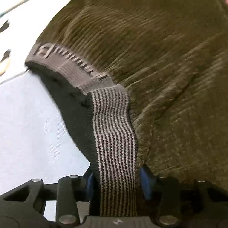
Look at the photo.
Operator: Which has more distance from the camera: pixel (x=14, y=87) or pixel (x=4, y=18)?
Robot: Pixel (x=4, y=18)
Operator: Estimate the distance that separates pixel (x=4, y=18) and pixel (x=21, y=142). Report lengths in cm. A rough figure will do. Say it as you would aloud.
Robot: Forty-four centimetres
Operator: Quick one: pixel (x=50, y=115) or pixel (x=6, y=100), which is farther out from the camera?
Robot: Pixel (x=6, y=100)
